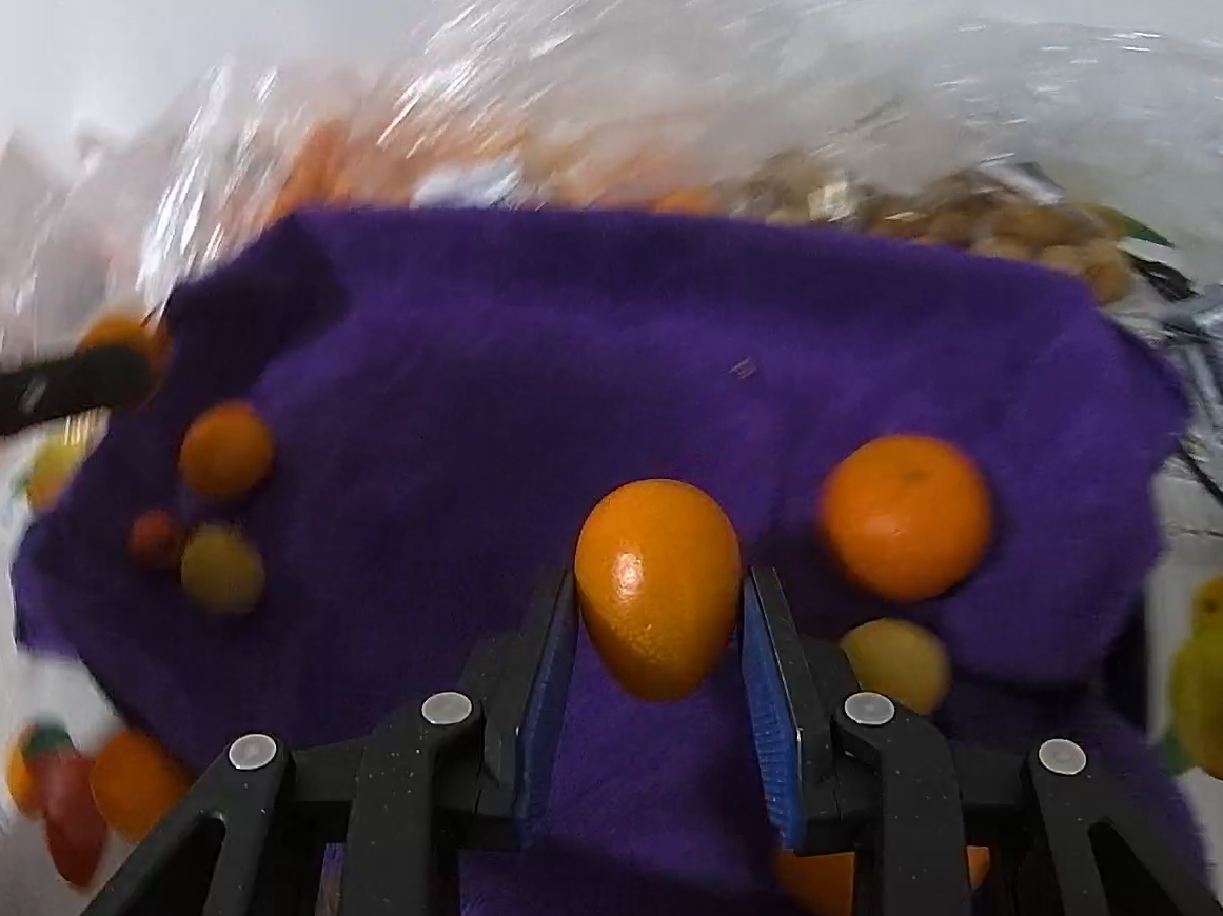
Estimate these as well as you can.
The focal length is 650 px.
Give me the width of the orange at (x=658, y=571), please. Measure in cm. Answer in JSON.
=> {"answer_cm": 2.9}
Pick the nearer of the purple cloth and the yellowish fruit at (x=893, y=657). Answer in JSON.
=> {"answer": "yellowish fruit"}
Could you estimate how far the orange at (x=658, y=571) is from the camera in cm? Answer in JSON.
=> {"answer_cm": 10.8}
The orange at (x=658, y=571), length end to end in cm? Answer in JSON.
=> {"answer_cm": 4.0}
